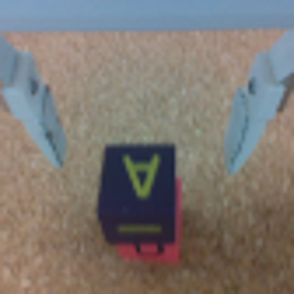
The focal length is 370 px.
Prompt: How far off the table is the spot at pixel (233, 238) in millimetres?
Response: 0mm

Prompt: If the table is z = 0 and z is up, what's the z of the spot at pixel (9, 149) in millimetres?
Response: 0mm

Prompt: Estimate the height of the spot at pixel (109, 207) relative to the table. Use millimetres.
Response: 70mm

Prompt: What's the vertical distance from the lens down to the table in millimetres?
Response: 209mm

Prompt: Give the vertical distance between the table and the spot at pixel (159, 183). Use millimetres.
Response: 70mm

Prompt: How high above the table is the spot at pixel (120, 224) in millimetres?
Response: 60mm

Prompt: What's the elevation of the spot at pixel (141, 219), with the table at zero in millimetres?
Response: 64mm

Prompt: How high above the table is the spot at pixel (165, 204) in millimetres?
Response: 70mm

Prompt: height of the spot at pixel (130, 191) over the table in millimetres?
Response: 70mm

